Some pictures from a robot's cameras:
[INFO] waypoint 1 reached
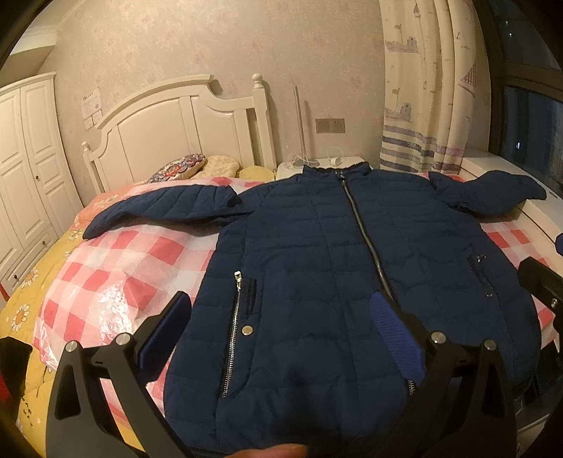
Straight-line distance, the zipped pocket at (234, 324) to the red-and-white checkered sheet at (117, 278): 23.2 centimetres.
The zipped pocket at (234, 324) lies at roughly 24.4 centimetres from the camera.
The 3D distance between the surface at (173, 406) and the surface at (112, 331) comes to 15.8 centimetres.
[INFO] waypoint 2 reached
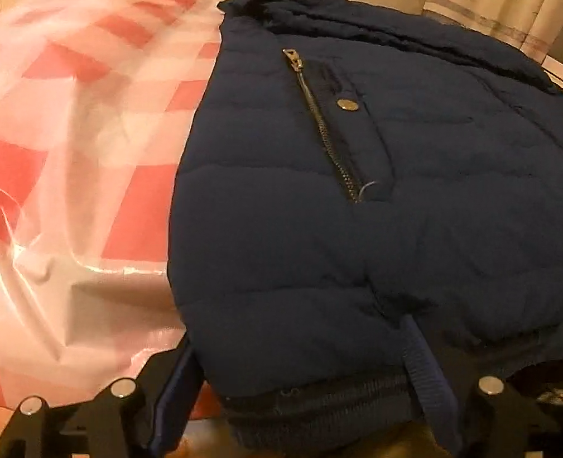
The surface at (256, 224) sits 11.2 centimetres from the camera.
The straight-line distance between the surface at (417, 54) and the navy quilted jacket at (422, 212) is 27.4 centimetres.
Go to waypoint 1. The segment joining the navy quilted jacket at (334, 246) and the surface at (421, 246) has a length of 14.2 centimetres.
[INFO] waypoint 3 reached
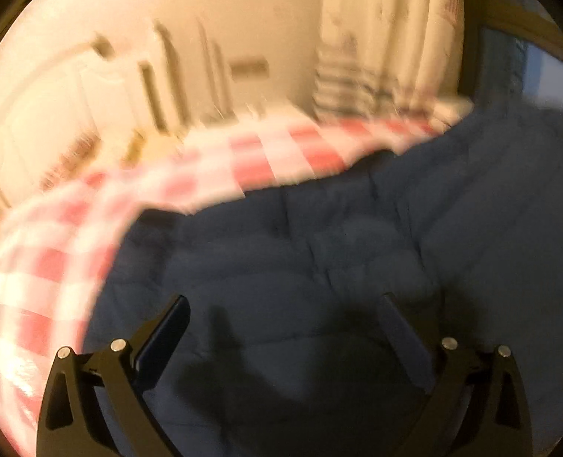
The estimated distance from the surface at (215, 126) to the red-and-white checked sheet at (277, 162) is 67.6 centimetres.
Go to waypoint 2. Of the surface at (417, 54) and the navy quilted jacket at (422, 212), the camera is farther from the surface at (417, 54).
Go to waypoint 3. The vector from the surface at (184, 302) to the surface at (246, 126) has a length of 85.9 centimetres.
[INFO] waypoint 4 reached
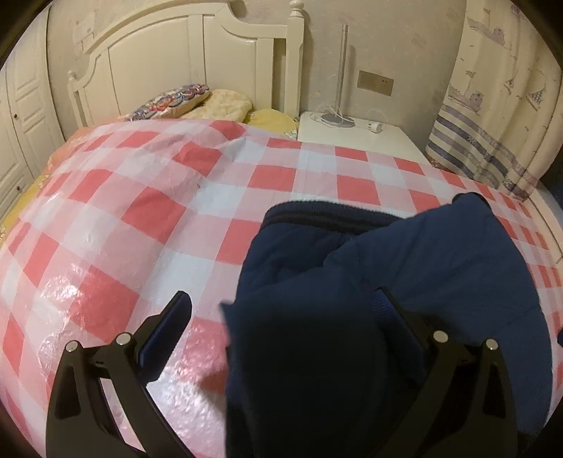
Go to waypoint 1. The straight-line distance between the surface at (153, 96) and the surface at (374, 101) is 136.3 centimetres.
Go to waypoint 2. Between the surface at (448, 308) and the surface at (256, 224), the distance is 7.0 centimetres.
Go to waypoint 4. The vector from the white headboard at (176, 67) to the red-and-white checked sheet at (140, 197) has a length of 99.8 centimetres.
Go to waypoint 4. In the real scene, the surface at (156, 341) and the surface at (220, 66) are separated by 107.6 centimetres, point to point.
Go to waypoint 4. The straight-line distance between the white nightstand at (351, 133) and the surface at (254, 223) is 72.0 centimetres.
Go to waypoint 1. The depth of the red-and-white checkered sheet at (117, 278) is 28.9 centimetres.
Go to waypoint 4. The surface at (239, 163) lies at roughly 30.1 centimetres from the camera.
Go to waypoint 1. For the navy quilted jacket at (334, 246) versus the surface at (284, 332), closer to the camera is the surface at (284, 332).
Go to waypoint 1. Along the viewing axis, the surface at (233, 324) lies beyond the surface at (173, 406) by 9.6 centimetres.
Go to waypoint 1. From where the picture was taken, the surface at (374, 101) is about 105.1 centimetres away.
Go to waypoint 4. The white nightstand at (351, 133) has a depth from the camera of 76.0 centimetres.
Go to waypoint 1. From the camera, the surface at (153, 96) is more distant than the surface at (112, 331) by 77.2 centimetres.
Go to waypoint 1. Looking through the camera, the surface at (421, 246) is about 29.0 centimetres away.
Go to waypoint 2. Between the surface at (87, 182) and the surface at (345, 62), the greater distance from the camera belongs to the surface at (345, 62).
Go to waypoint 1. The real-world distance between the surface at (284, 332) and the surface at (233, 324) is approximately 6.5 centimetres.
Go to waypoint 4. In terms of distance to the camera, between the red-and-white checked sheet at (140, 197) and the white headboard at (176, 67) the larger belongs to the white headboard.
